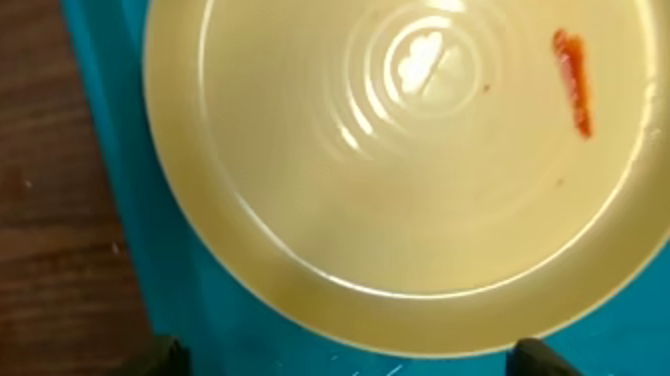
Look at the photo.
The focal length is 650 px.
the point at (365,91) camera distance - 21.8 centimetres
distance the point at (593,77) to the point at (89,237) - 18.1 centimetres
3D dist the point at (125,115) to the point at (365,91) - 7.9 centimetres
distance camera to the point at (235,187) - 21.3 centimetres
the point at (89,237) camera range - 22.4 centimetres
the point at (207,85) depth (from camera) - 20.6 centimetres
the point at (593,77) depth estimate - 22.0 centimetres
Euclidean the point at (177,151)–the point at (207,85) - 2.3 centimetres
